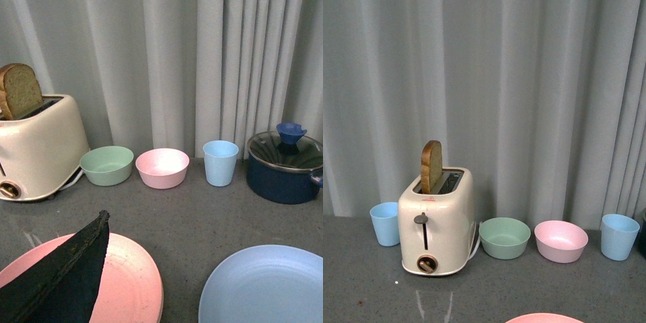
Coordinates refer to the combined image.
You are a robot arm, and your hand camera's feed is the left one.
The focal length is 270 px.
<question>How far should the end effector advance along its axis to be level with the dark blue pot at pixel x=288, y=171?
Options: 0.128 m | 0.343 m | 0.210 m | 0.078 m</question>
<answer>0.343 m</answer>
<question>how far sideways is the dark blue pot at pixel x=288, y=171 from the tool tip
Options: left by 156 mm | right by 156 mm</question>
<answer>right by 156 mm</answer>
